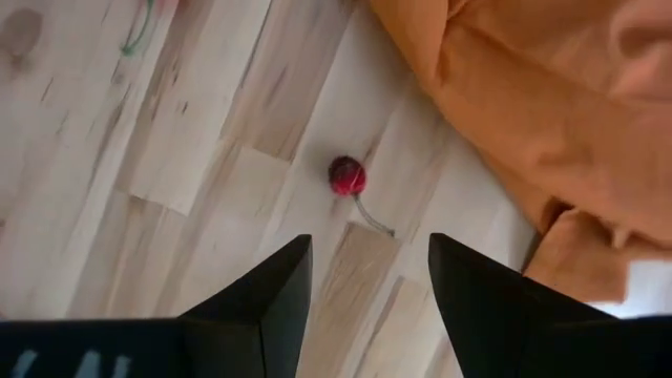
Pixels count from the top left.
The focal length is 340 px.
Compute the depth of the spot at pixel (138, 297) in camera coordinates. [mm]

205 millimeters from the camera.

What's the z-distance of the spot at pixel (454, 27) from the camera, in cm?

19.4 centimeters, roughly.

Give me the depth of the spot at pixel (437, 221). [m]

Approximately 0.221 meters.

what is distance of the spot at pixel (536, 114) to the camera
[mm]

I'd estimate 187 millimeters.

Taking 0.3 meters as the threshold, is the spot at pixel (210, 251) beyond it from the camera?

no

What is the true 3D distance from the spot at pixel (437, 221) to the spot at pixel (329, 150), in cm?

8.3 centimeters or so.

